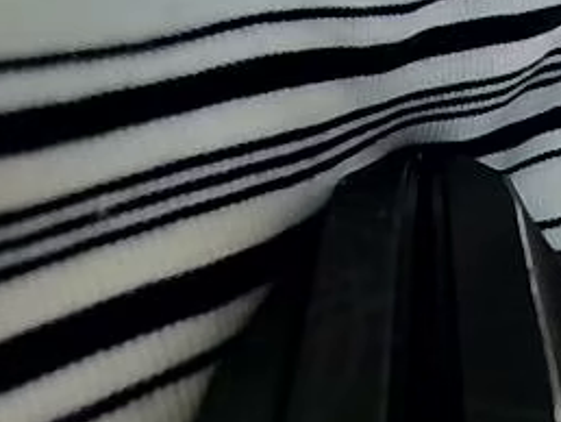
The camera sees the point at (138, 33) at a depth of 8 centimeters.
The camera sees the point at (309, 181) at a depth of 9 centimeters.
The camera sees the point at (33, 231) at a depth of 7 centimeters.
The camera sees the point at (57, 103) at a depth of 7 centimeters.
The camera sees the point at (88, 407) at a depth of 8 centimeters.
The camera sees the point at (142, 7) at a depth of 8 centimeters.
